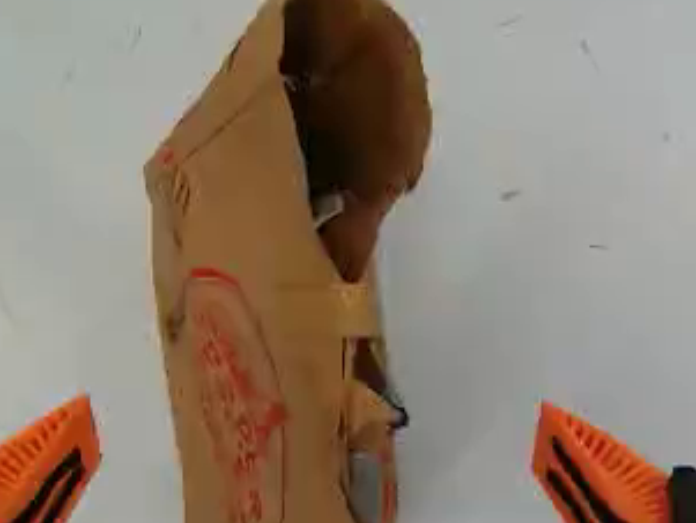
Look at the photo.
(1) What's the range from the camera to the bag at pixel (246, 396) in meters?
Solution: Approximately 0.284 m.
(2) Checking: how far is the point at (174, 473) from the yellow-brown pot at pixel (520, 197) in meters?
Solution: I can't tell, because I don't see any yellow-brown pot.
